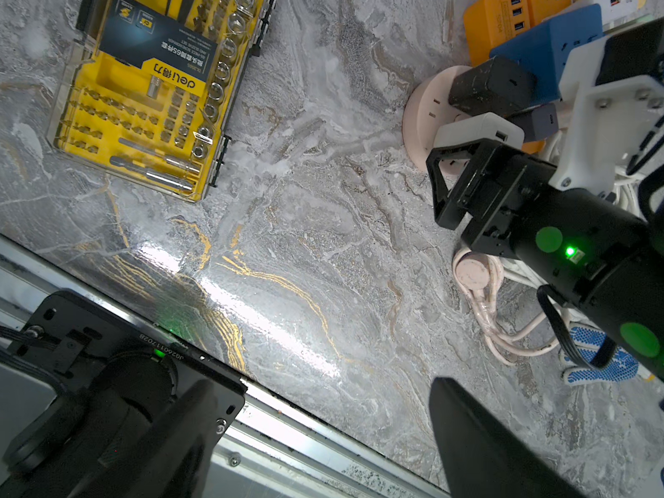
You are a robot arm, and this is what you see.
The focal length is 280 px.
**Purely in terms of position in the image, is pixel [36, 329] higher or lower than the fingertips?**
Higher.

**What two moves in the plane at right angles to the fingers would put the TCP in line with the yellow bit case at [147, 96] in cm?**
13.6 cm left; 8.1 cm up.

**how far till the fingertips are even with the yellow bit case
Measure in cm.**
17.6 cm.

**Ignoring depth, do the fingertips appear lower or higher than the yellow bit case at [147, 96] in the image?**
Lower.

